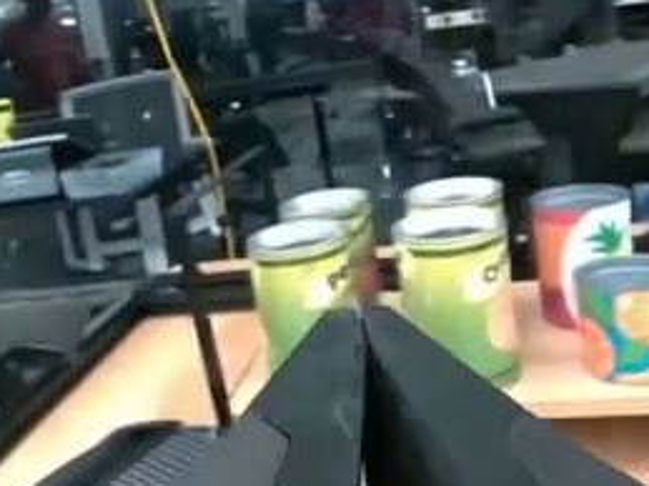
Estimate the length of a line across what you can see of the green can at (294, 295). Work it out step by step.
Actual size ≈ 5.8 cm
Endpoints: (255, 299), (350, 290)
Size in pixels = sqrt((350 - 255)^2 + (299 - 290)^2) = 95 px
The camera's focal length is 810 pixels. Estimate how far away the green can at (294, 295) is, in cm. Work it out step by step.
Distance from the camera = focal length * actual size / size in pixels = 810 * 5.8 / 95 = 49.5 cm
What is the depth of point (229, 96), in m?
3.934
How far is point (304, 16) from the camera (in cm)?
386.6
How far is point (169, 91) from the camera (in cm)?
310.1
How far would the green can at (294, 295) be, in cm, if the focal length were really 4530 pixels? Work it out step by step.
Distance from the camera = focal length * actual size / size in pixels = 4530 * 5.8 / 95 = 276.6 cm
